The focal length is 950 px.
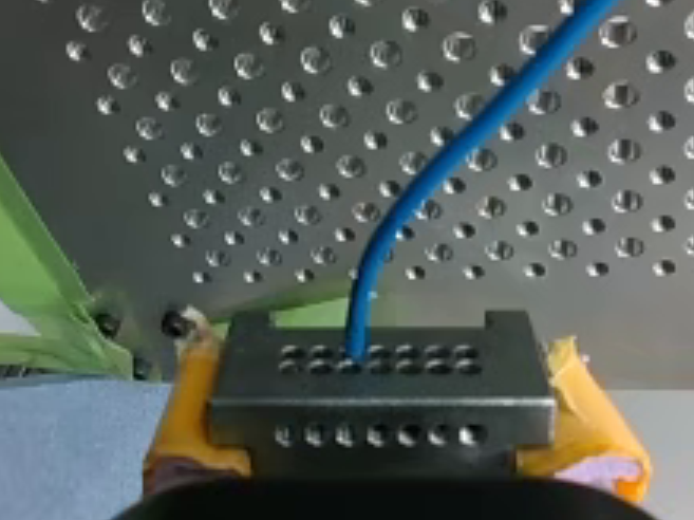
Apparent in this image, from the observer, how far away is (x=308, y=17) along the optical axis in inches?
10.03

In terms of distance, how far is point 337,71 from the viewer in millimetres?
267

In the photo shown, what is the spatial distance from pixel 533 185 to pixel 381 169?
0.046 meters

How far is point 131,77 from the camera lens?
286 mm

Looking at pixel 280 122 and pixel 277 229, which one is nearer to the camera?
pixel 280 122

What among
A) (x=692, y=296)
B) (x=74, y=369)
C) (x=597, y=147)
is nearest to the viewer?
(x=597, y=147)

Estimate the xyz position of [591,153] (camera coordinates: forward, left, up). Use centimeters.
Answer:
(27.3, -7.0, 3.1)

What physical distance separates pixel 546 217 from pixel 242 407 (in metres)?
0.200

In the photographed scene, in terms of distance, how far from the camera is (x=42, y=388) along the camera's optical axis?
43.4 cm

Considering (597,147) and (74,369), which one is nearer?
(597,147)

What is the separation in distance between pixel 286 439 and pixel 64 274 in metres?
0.274

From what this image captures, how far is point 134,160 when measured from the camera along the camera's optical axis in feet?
1.022

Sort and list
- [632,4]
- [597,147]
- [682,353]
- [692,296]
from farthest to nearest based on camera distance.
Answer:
[682,353], [692,296], [597,147], [632,4]

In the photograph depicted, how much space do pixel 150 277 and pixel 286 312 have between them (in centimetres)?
5.3

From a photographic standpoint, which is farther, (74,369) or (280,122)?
(74,369)

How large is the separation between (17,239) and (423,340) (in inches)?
10.56

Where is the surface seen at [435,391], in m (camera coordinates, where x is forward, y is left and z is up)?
(0.111, -0.010, -0.015)

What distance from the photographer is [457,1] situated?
0.242 meters

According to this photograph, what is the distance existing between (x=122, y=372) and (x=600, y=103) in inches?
9.67

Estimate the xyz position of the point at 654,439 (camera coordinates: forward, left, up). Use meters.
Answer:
(0.405, -0.130, -0.076)

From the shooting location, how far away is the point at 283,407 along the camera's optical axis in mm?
111

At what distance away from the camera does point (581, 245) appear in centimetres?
30.2

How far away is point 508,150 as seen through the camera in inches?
10.90
